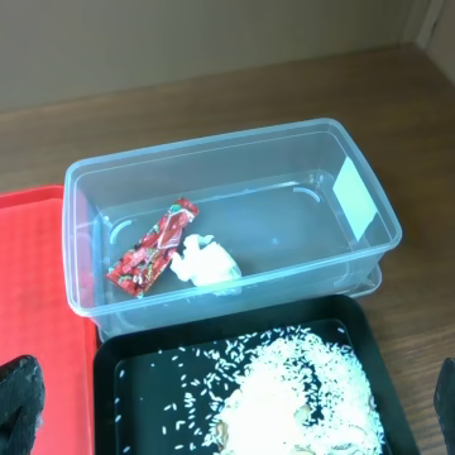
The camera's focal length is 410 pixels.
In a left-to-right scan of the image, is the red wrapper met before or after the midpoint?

before

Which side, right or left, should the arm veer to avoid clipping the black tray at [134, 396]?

right

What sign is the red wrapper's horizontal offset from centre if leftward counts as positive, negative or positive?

positive

